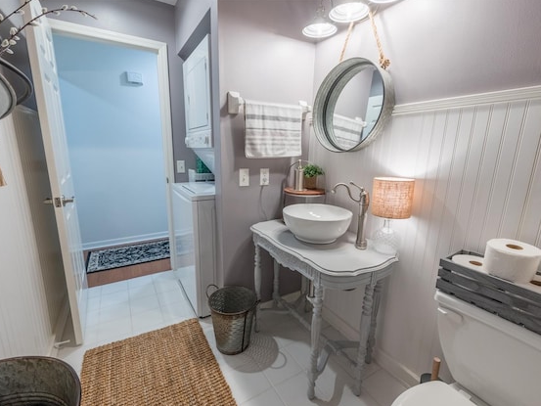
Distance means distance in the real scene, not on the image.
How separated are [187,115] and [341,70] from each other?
4.41 feet

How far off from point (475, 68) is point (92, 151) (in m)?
3.62

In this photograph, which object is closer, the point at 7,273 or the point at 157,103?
the point at 7,273

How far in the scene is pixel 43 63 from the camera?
1452mm

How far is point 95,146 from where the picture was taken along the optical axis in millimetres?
3175

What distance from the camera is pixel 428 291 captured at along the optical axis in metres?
1.35

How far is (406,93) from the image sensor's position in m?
1.35

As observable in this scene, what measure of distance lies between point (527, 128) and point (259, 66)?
1.39 metres

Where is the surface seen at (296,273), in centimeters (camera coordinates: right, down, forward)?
(22, 60, 226)

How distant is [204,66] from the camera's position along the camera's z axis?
5.88 ft

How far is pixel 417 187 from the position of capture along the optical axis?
52.8 inches

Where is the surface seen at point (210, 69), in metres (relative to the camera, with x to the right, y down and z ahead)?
(-0.39, -0.87, 1.74)

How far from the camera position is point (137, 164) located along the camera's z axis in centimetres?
344

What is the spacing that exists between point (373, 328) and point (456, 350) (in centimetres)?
56

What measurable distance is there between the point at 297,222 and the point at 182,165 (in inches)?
60.9

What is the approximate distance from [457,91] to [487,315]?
0.91 metres

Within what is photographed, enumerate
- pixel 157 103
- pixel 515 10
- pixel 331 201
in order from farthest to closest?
1. pixel 157 103
2. pixel 331 201
3. pixel 515 10

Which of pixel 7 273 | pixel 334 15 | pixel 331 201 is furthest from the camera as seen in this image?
pixel 331 201

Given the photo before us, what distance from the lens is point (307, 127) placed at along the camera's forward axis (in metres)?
1.99

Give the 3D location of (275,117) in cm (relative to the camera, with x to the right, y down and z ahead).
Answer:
(3, -56, 176)

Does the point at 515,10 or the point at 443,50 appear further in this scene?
the point at 443,50

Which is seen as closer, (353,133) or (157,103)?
(353,133)

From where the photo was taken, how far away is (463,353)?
1048mm
